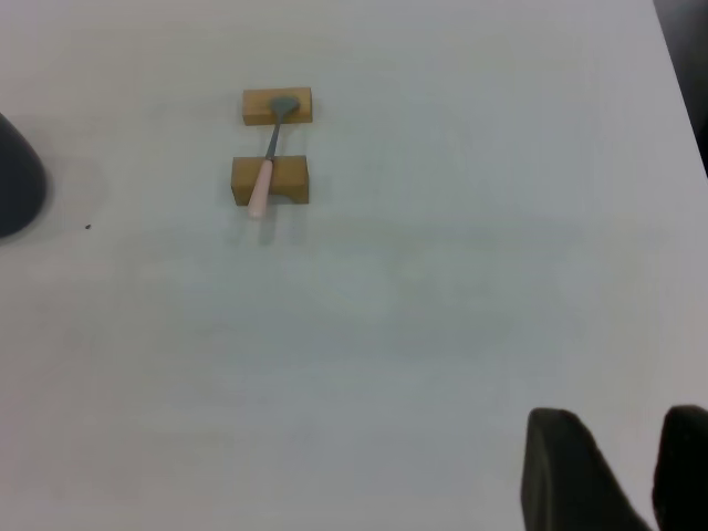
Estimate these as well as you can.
Let me know the depth of the point at [593, 157]. (Unit: cm) Leave out the unit. Answer: 58.7
Identify whichever of the point at [521, 336] and the point at [145, 149] lies farther from the camera. Answer: point at [145, 149]
i need the depth for the point at [589, 363]
(Unit: cm) Leave out the unit. Answer: 49.4
Give the depth of the point at [324, 184] relative to the camera. (Unit: cm) Leave out the unit. Answer: 57.6
What depth would a depth sensor at the camera report for the point at [456, 271] in cm? Leave out the unit. Answer: 53.3
Find out if the point at [385, 156] is farther than 29 centimetres from the camera
True or false? Answer: True
How far is the point at [593, 157] to the point at [521, 336] in cm? Leave out the unit. Answer: 18.8
